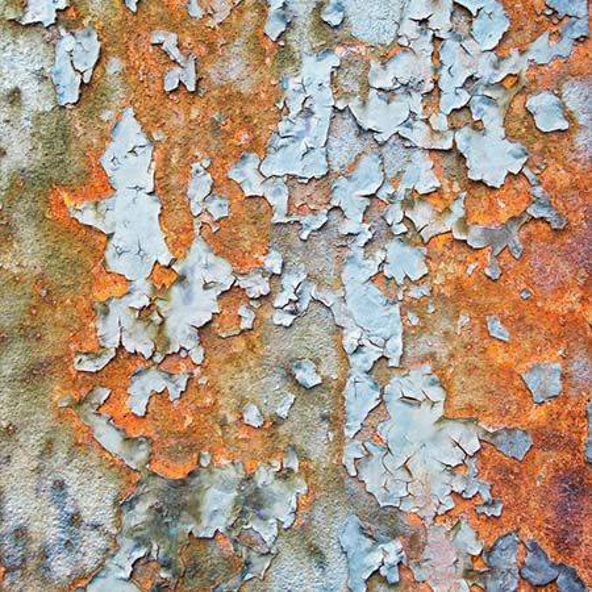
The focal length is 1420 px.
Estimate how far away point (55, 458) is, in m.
0.681
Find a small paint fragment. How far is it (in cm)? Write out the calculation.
Position in the image: (74, 63)
Edges: (62, 104), (86, 26)
Size in the image = √((86 - 62)² + (104 - 26)²) = 82 px
Actual size ≈ 3.9 cm
Distance from the camera = focal length × actual size / size in the image = 1420 × 3.9 / 82 = 67.5 cm
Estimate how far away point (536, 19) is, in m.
0.671
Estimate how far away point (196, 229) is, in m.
0.683
